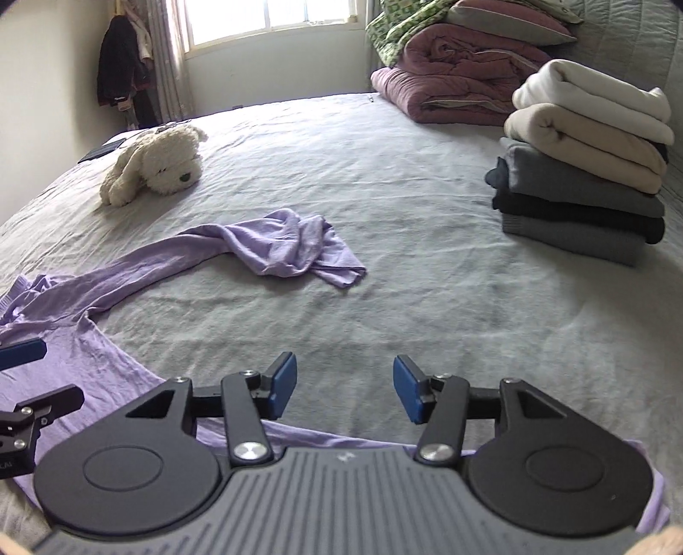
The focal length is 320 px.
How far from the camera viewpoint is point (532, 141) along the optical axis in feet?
0.88

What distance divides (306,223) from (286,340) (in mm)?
147

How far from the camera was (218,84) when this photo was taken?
2022 mm

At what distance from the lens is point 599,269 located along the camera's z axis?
272 mm

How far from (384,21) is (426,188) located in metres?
0.93

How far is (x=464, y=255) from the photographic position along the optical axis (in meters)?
0.30

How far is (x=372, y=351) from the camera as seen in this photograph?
0.22m

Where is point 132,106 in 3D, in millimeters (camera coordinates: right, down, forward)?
(-1698, -1429, 1840)

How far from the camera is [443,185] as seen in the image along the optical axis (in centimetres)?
43.0

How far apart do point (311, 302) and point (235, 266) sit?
10.7cm

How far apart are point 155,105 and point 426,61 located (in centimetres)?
230.5

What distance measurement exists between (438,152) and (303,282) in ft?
1.40

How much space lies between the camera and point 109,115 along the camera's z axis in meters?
1.78

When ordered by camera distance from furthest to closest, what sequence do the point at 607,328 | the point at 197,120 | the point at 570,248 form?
the point at 197,120
the point at 570,248
the point at 607,328

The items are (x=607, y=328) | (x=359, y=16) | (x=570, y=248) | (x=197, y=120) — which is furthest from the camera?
(x=359, y=16)

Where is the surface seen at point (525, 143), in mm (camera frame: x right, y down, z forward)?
(208, -160, 294)

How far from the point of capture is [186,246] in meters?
0.34

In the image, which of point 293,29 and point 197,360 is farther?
point 293,29

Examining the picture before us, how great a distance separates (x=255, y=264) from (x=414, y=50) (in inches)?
31.14

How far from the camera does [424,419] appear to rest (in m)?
0.09

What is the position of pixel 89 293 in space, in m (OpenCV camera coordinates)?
(-0.296, 0.011, 0.282)

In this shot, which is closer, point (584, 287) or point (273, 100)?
point (584, 287)

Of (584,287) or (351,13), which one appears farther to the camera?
(351,13)
